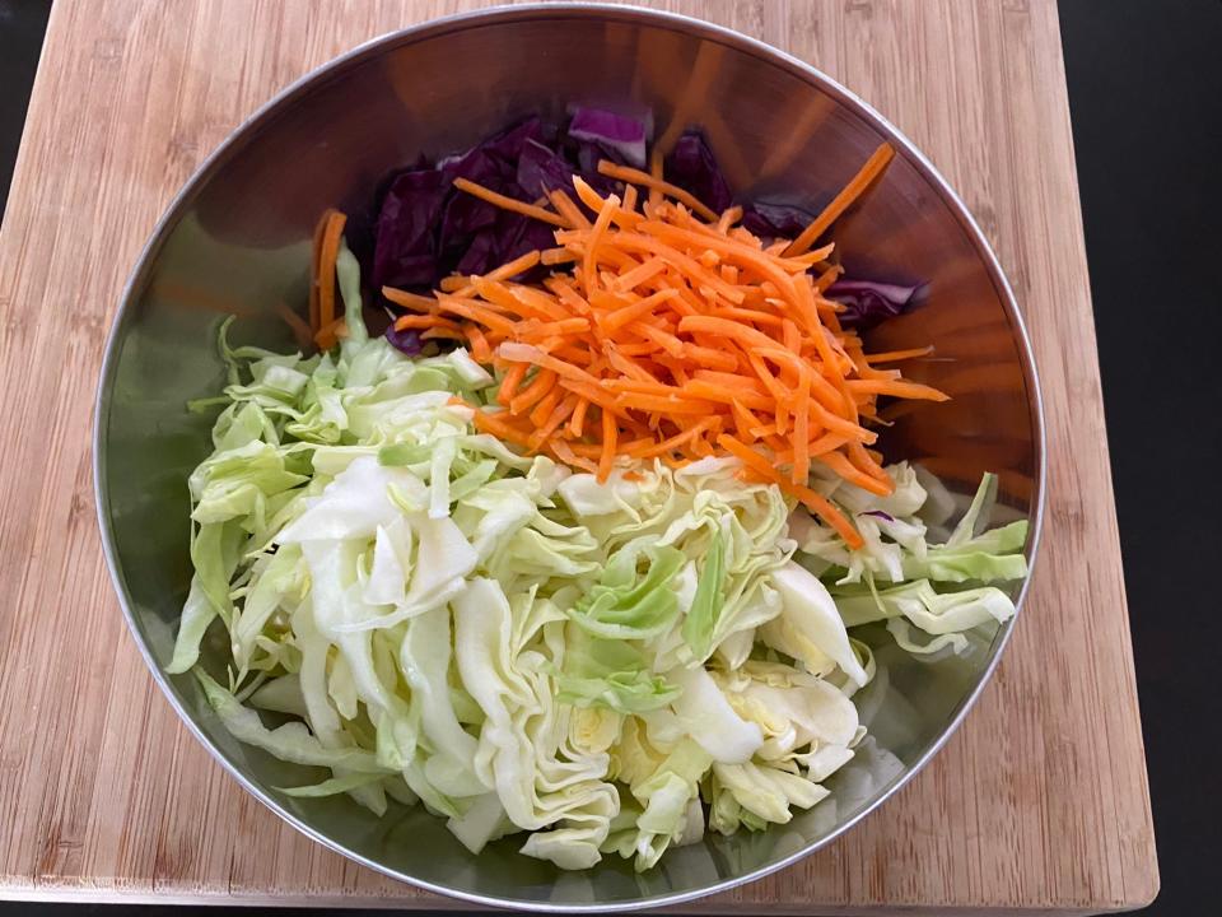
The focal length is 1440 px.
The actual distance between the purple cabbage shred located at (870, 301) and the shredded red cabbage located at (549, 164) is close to 0.12 metres.
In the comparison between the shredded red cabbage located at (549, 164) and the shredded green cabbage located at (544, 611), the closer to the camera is the shredded green cabbage.
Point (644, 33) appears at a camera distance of 0.45 metres.
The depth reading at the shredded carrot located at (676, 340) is 0.44 metres.
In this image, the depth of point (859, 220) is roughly 0.47 metres.
